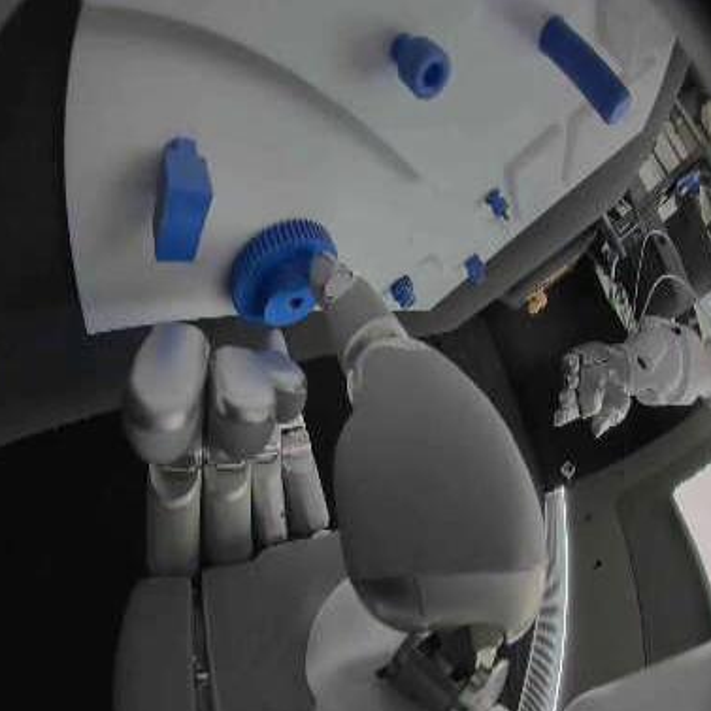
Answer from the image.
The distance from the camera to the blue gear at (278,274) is 11 centimeters.
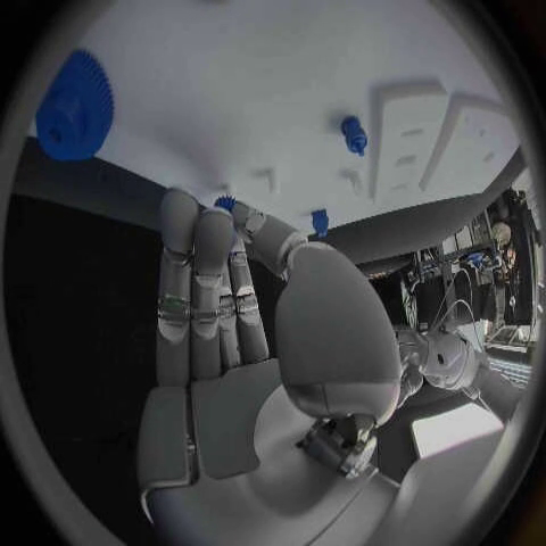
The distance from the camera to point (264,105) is 7 centimeters.
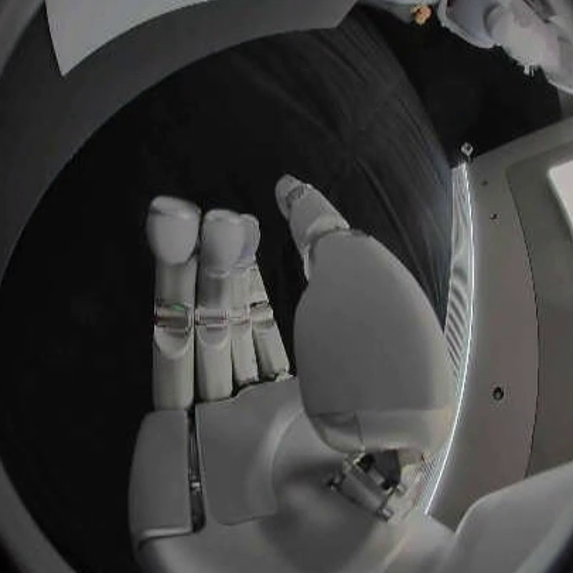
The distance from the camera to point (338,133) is 80 centimeters.
